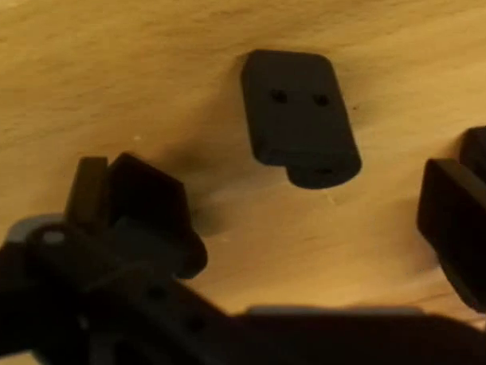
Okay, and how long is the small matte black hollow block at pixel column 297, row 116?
1.9 in
